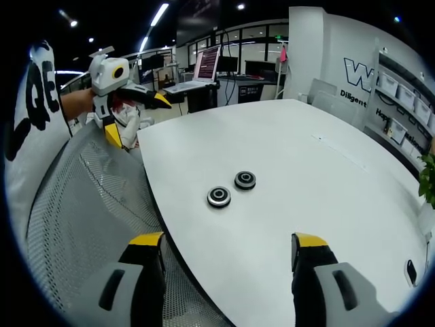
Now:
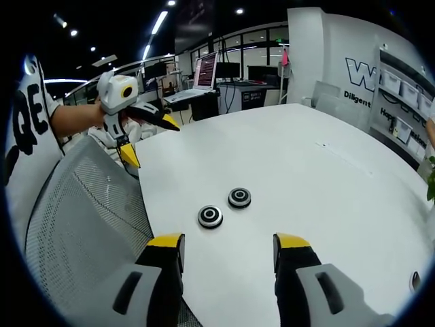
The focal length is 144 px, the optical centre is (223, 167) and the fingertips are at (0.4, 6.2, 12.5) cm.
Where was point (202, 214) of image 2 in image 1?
[212, 193]
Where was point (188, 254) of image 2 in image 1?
[197, 234]
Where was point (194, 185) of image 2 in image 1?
[200, 168]
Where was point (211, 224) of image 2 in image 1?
[220, 204]
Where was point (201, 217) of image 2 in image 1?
[210, 197]
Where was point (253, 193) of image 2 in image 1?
[257, 176]
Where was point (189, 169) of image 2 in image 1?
[194, 154]
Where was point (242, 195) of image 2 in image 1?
[248, 178]
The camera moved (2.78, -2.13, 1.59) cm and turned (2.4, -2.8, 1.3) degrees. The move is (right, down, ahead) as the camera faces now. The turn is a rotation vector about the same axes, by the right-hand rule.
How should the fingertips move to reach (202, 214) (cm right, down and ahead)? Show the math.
In image 1: (212, 193)
Lens distortion: small
With the camera's turn undone = (212, 193) rotated by (-2.4, 2.8, -1.3) degrees = (220, 199)
Shift in x = 220 - 202 = 18 px
Pixels from centre = 220 - 223 = -3 px
Depth = (focal length * move right - pixels from centre * move ahead) / shift = (144 * 2.78 - (-3) * 1.59) / 18 = (400.32 - (-4.77)) / 18 = 405.09 / 18 = 22.5 cm
Right of the camera: about -3.4 cm
Down from the camera: about 7.7 cm
From the fingertips = (right, down, depth) - fingertips = (-3.4, 7.7, 22.5) - (0.4, 6.2, 12.5) = (-3.8, 1.5, 10.0) cm
Between the fingers? no
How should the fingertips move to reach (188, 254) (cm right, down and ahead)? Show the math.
In image 1: (197, 234)
Lens distortion: too large to triangulate
Depth: about 19.1 cm
Right of the camera: about -5.5 cm
Down from the camera: about 13.7 cm
From the fingertips = (right, down, depth) - fingertips = (-5.5, 13.7, 19.1) - (0.4, 6.2, 12.5) = (-5.9, 7.5, 6.6) cm
Between the fingers? no
